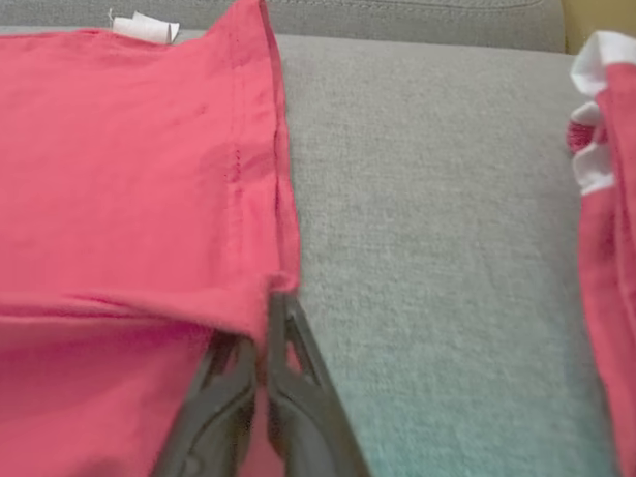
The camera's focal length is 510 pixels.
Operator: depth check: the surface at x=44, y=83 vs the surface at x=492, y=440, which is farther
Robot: The surface at x=44, y=83
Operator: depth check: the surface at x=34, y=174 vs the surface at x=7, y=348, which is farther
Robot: The surface at x=34, y=174
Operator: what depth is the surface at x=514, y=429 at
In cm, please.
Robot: About 12.6 cm
